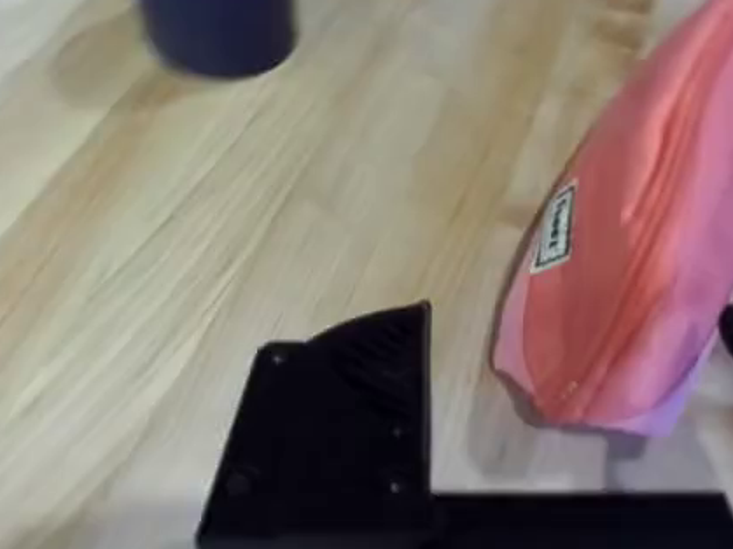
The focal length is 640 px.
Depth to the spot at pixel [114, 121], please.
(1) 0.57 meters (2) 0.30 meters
2
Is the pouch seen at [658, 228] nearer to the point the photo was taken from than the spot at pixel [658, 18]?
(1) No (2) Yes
2
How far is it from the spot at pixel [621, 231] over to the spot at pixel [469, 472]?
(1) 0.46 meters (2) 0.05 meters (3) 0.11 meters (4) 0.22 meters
3
